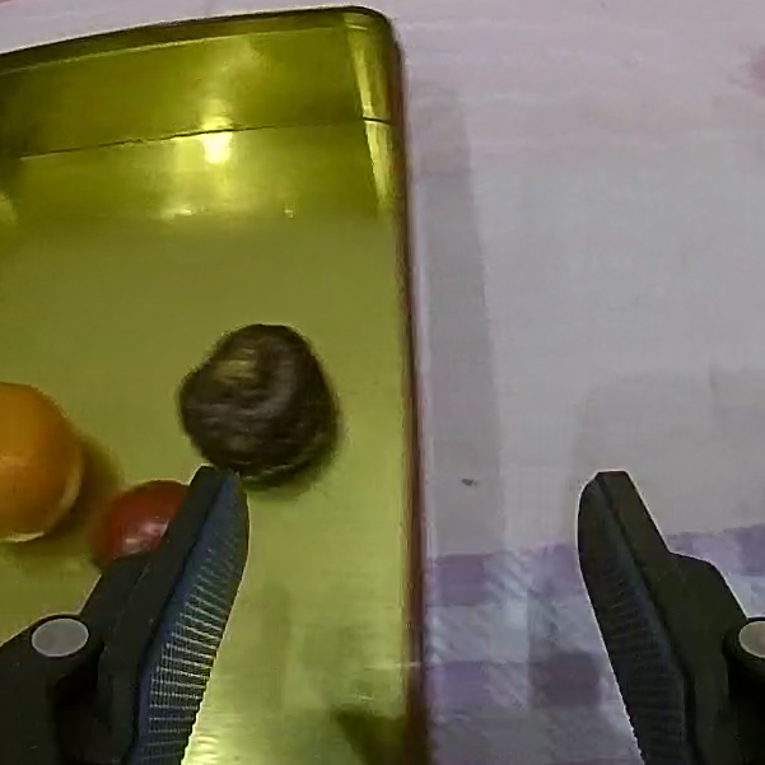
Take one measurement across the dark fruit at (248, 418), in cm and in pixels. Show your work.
Real size ≈ 3.7 cm
Opposite edges: (198, 452), (324, 368)
Apparent size = √((324 − 198)² + (452 − 368)²) = 151 px
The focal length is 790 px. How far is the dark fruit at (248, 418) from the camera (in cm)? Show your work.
Distance from the camera = focal length × real size ÷ apparent size = 790 × 3.7 ÷ 151 = 19.4 cm
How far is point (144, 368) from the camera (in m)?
0.210
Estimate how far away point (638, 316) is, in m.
0.212
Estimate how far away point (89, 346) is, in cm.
21.5
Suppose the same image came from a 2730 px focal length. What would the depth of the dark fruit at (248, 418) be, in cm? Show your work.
Distance from the camera = focal length × real size ÷ apparent size = 2730 × 3.7 ÷ 151 = 66.9 cm
